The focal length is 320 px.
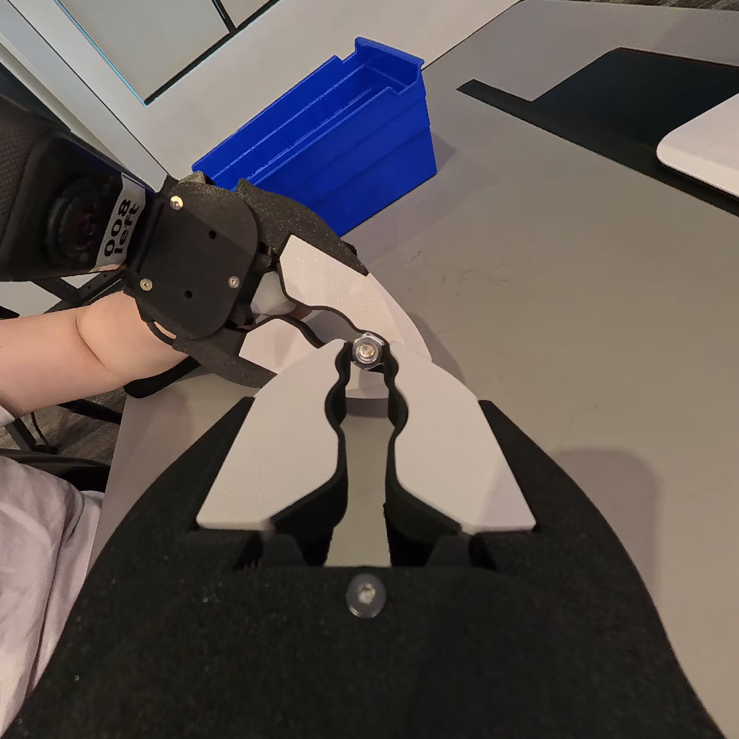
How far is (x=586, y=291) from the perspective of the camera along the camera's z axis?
22.7 centimetres

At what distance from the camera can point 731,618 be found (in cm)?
13.2

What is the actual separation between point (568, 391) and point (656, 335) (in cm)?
6.0

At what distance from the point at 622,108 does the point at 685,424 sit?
0.997ft

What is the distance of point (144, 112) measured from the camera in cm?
203.3

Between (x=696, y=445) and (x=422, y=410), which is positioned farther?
(x=696, y=445)

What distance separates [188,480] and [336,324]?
25.9cm

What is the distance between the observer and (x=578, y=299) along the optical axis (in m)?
0.225

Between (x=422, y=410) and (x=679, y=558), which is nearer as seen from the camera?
(x=422, y=410)

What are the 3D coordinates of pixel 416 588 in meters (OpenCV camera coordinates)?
(0.007, 0.033, 0.050)

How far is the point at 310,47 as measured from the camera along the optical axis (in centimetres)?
204.9

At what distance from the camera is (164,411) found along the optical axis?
0.369 m

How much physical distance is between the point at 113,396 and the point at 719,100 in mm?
2384

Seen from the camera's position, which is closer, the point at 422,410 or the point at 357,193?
the point at 422,410

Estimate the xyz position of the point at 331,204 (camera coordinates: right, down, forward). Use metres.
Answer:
(-0.042, -0.180, 0.353)

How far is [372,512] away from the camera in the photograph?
0.701 feet

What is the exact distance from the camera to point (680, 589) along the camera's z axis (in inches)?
5.56
